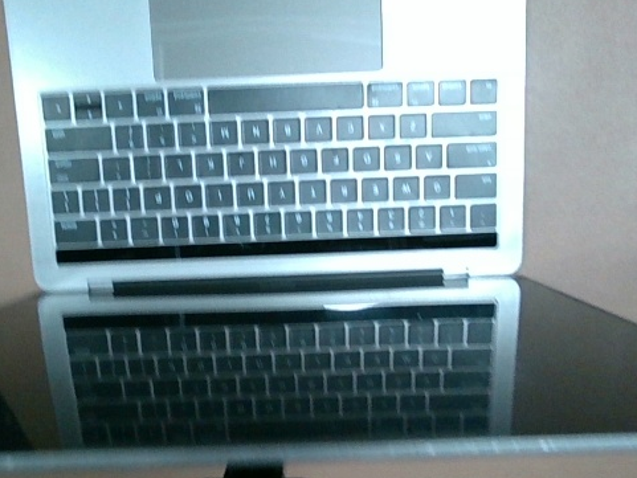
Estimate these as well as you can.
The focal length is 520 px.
Prompt: From the camera's viewpoint, is point x=408, y=65 closer in than point x=118, y=425? True or false?
Response: false

Prompt: How far is point x=37, y=291 from me, looking through this camera? In m, please.
Response: 0.313 m

Prompt: please estimate depth for point x=338, y=203
In m, please.
Response: 0.311 m

Prompt: For this image, determine the depth of point x=522, y=207. In m, please.
Response: 0.317 m

Prompt: How far away does point x=444, y=117 sit from the point where this was shot? In m, please.
Response: 0.309 m

Prompt: Report the depth value at point x=101, y=16. In m, please.
Response: 0.296 m

Prompt: Please give distance of point x=37, y=291 from point x=522, y=207. In m, please.
Response: 0.305 m

